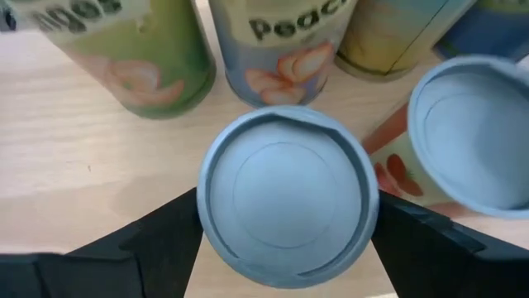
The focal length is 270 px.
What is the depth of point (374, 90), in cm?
17.2
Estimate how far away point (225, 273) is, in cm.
14.3
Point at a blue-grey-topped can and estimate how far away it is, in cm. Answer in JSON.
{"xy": [288, 208], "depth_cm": 9.4}
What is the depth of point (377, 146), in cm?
12.7
